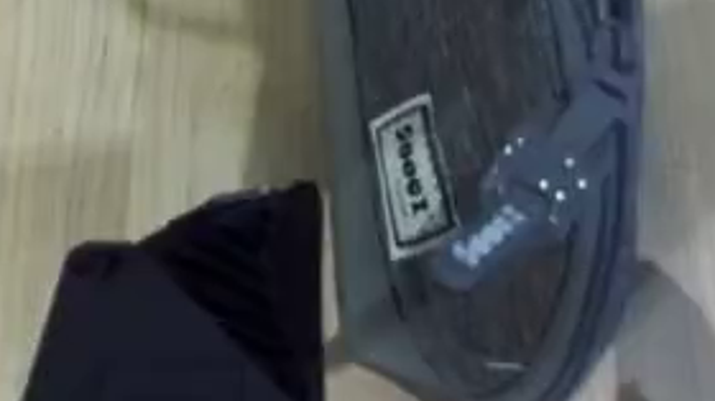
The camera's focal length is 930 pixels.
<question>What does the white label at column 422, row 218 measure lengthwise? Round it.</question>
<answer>0.04 meters</answer>
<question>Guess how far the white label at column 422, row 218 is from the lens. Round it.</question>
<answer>0.22 meters</answer>
